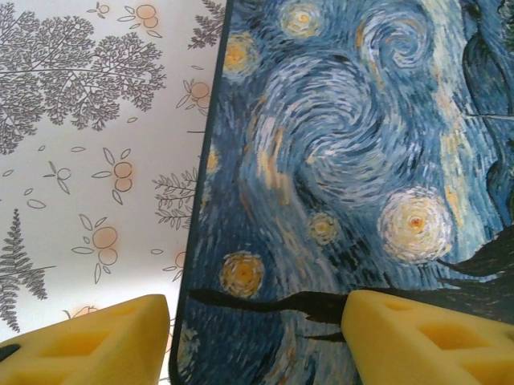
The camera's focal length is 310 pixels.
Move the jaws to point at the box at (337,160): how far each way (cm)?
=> right by 2.2 cm / up by 3.8 cm
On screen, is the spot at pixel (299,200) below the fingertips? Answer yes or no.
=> no
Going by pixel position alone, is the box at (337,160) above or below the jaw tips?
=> above
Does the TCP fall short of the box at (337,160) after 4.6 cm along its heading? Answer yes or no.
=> no
